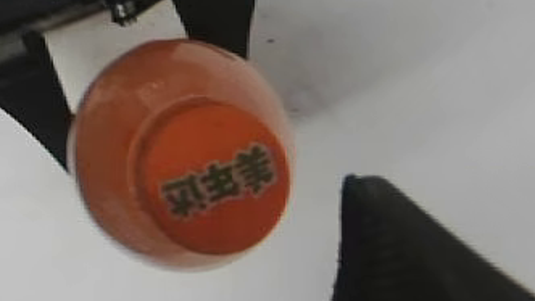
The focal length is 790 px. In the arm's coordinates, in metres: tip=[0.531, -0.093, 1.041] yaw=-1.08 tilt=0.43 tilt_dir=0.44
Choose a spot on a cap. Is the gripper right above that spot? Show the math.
Cap: pixel (211, 173)
Going straight down, the gripper lands at: (145, 214)
Gap right in the image ≈ 0.013 m
Gap up in the image ≈ 0.008 m
Image right, in the arm's axes = (cos(yaw), sin(yaw)) = (cos(-1.08), sin(-1.08)) = (0.471, -0.882)
Image up, in the arm's axes = (-sin(yaw), cos(yaw)) = (0.882, 0.471)
Move = gap right × image right + gap up × image up = 0.013 × (0.471, -0.882) + 0.008 × (0.882, 0.471) = (0.013, -0.008) m
Target = tip + move = (0.531, -0.093) + (0.013, -0.008) = (0.544, -0.101) m
Distance to move = √(0.013² + (-0.008)²) = 0.015 m
Lined up (within 0.02 m)? 0.015 < 0.02, so yes
